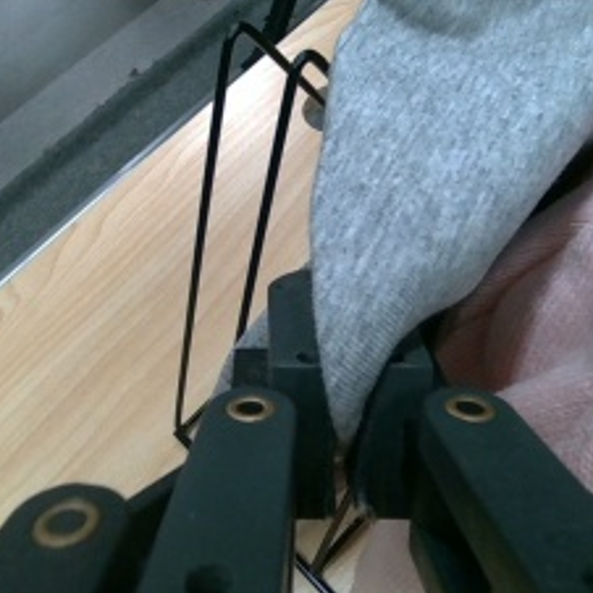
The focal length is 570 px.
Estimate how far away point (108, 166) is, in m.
1.265
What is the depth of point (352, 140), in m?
0.086
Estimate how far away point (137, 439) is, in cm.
29.4
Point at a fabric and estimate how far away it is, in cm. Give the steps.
Position in the image: (502, 64)
Edge pixels: (352, 25), (536, 198)
Size in the image = sqrt((536 - 352)^2 + (198 - 25)^2) = 253 px
Real size: about 4.1 cm
Depth = focal length * real size / size in the image = 570 * 4.1 / 253 = 9.2 cm
